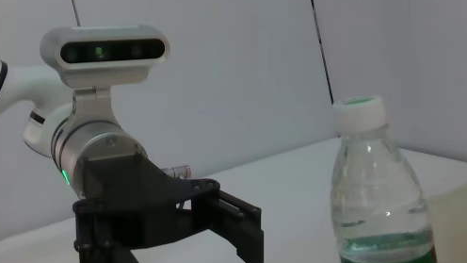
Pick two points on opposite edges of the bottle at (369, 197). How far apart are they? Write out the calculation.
Real size ≈ 5.5 cm
Opposite edges: (331, 204), (421, 189)
Size in the image = √((421 − 331)² + (204 − 189)²) = 91 px
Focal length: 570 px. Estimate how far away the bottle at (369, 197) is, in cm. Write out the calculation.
Distance from the camera = focal length × real size / size in the image = 570 × 5.5 / 91 = 34.5 cm
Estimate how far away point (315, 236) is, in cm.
60.6
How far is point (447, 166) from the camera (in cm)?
74.0
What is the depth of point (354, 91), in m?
0.939
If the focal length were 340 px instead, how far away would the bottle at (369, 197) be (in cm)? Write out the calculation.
Distance from the camera = focal length × real size / size in the image = 340 × 5.5 / 91 = 20.5 cm
